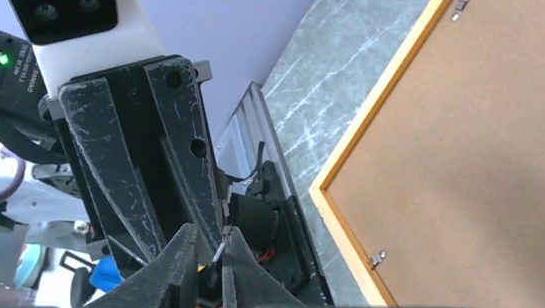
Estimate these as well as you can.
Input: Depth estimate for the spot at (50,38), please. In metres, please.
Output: Approximately 0.187 m
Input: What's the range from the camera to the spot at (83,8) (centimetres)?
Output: Approximately 18.1 cm
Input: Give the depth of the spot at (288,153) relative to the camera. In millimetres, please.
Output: Approximately 571 mm
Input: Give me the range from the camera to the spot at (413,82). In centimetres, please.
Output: Approximately 39.5 cm
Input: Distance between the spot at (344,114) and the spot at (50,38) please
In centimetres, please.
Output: Approximately 35.0 cm
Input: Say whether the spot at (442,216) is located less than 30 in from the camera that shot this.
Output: Yes
